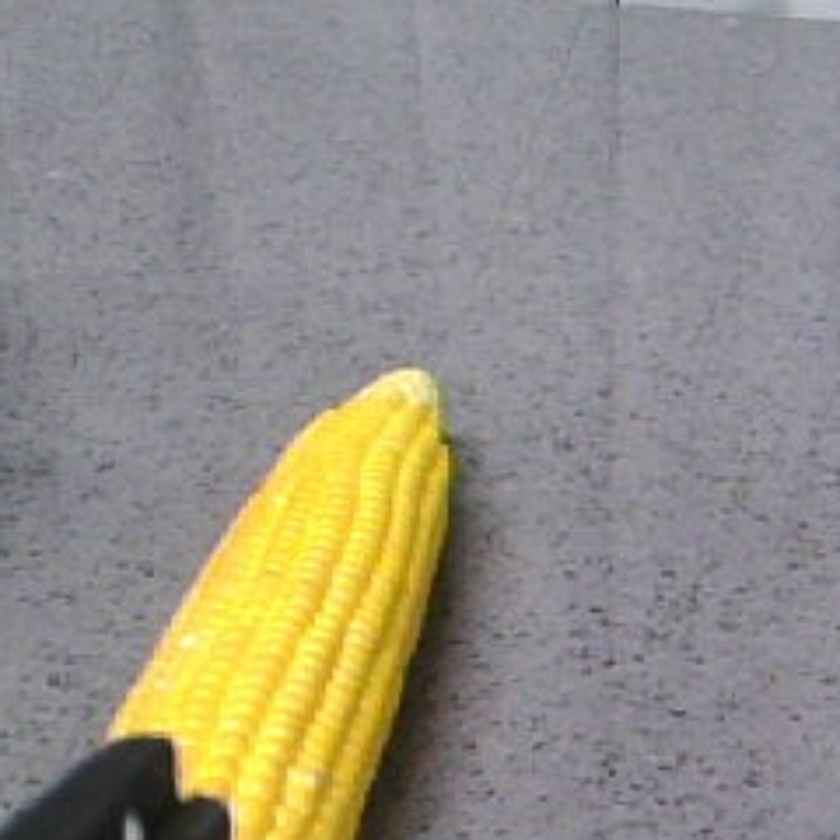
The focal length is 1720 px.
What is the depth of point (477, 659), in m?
0.405
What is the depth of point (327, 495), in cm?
38.2
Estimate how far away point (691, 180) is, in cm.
61.8
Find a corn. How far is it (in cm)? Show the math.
Position in the image: (271, 684)
Endpoints: (170, 627), (396, 700)
Span in the image = sqrt((396 - 170)^2 + (700 - 627)^2) = 237 px
Real span ≈ 4.7 cm
Depth = focal length * real span / span in the image = 1720 * 4.7 / 237 = 34.1 cm
